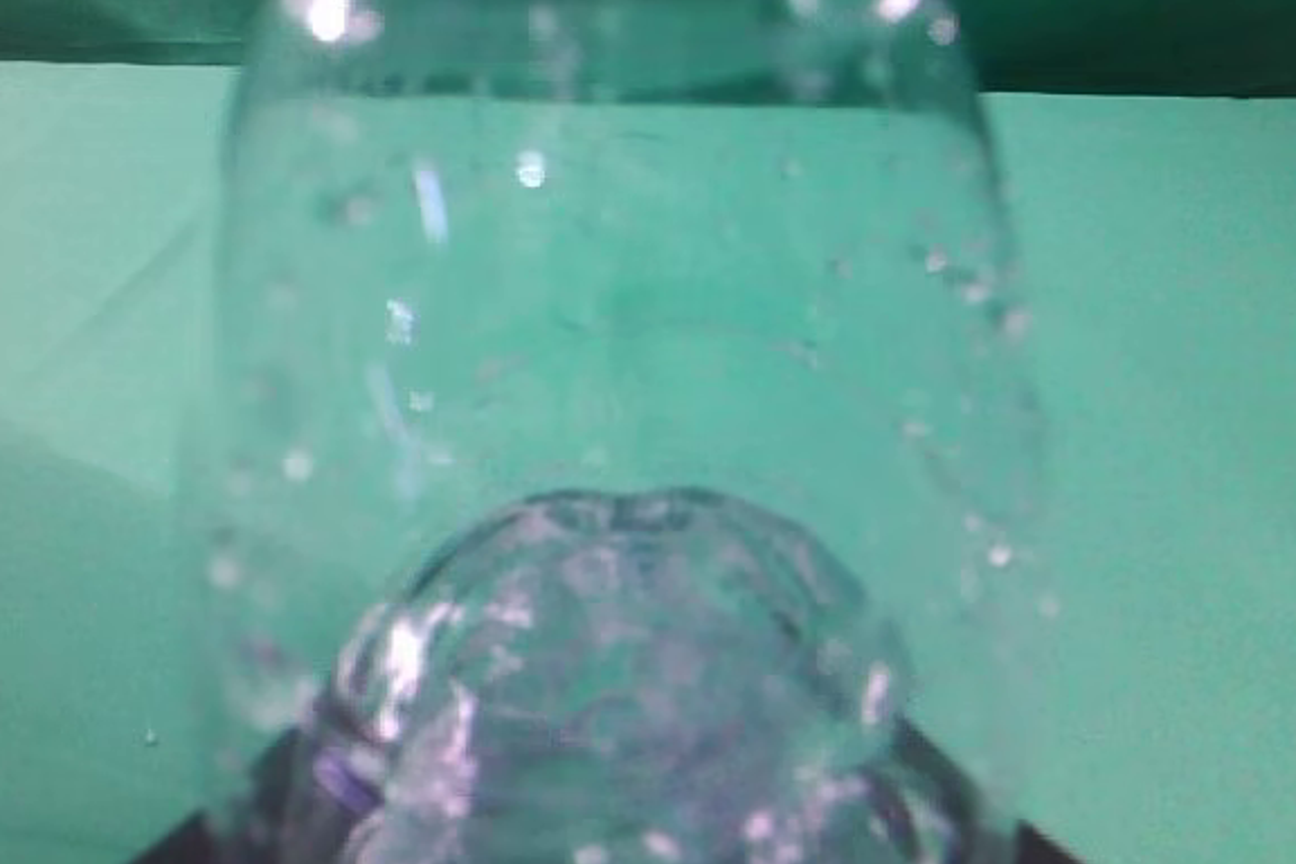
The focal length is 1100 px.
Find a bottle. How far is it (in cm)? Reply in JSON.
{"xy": [613, 469], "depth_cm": 26.5}
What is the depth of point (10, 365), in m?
0.317
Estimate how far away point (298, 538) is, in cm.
25.3
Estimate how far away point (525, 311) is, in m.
0.325
